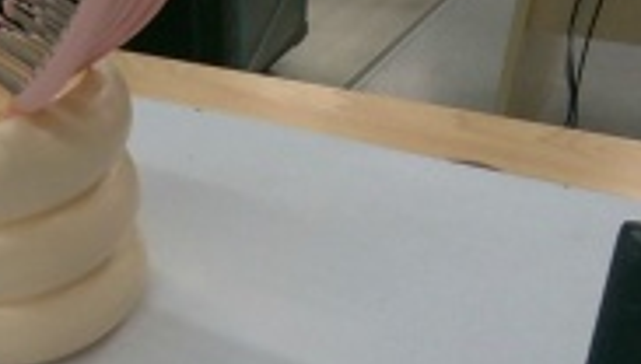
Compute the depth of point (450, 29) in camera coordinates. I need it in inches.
101.9in
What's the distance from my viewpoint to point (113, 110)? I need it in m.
0.251m
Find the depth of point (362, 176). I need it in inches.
15.6in
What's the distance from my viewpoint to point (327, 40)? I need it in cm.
251.3cm
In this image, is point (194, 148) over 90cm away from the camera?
nope
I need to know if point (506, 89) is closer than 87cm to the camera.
nope
